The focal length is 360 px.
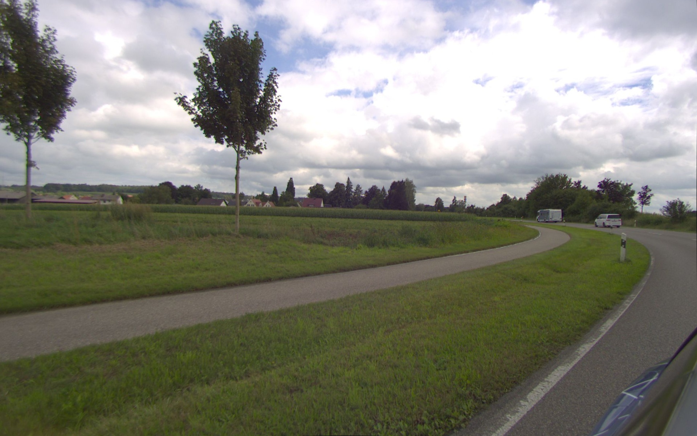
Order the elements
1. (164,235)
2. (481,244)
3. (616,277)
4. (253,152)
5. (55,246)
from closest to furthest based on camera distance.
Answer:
(616,277) → (55,246) → (164,235) → (253,152) → (481,244)

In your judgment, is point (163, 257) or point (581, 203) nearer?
point (163, 257)

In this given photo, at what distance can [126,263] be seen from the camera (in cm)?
853

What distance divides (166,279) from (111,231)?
4864mm

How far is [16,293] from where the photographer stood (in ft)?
20.5

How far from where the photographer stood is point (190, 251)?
1007cm

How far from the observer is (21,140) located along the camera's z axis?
1221 cm

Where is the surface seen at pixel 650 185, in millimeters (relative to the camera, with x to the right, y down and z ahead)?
(55765, -5022, 65495)

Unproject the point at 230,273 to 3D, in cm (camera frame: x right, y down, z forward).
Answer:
(-271, 138, 862)

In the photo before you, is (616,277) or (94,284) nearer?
(94,284)

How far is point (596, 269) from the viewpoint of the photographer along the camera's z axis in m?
10.2

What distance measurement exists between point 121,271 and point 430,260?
30.9 ft

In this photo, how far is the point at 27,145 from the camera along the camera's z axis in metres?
12.6

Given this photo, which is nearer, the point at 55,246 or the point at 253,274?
the point at 253,274

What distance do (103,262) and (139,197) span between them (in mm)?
6228

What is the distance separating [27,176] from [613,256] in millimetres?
21812

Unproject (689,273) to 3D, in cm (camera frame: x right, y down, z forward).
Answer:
(942, 156, 982)

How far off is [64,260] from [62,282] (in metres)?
1.56

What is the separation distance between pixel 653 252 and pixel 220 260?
1801 centimetres

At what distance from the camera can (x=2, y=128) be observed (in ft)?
40.6

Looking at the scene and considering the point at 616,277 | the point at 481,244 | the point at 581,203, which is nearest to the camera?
the point at 616,277

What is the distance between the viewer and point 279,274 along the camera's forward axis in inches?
358

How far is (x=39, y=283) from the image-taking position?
682 centimetres
